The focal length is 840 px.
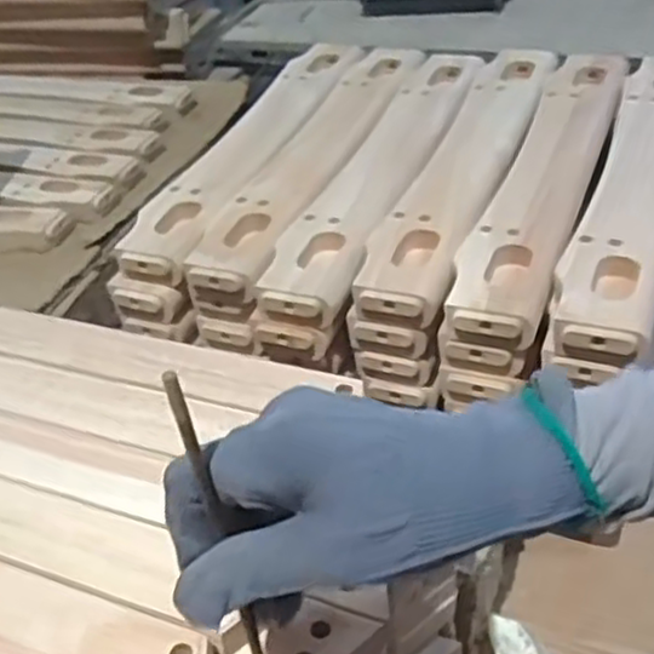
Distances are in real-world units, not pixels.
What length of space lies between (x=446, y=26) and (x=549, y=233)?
57.8cm

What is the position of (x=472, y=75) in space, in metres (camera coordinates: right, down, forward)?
(0.159, -0.275, 0.972)

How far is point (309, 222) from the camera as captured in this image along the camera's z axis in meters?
0.746

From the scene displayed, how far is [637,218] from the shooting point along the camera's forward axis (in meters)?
0.698

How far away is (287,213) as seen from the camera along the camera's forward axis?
0.765 meters

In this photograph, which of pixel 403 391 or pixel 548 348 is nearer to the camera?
pixel 548 348

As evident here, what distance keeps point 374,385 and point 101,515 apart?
0.330 m

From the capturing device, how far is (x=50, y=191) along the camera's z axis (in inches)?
43.32

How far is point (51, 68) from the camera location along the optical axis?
1575 mm

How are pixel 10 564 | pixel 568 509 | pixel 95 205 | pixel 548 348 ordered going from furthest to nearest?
pixel 95 205 > pixel 548 348 > pixel 10 564 > pixel 568 509

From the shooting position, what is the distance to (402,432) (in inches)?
10.52

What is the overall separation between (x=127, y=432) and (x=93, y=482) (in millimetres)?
39

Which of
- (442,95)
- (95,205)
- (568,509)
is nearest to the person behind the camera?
(568,509)

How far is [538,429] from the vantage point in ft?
0.899

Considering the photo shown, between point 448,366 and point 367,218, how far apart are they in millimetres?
156

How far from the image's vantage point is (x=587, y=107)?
0.872 m

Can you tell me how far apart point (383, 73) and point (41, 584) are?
0.769 meters

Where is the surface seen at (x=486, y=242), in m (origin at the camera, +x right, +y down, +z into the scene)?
(0.125, -0.065, 0.688)

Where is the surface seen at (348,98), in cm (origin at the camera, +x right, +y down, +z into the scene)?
(2.2, -25.0, 96.4)

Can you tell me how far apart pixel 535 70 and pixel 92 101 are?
2.298ft

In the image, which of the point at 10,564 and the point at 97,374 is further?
the point at 97,374

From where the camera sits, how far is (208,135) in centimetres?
127.6
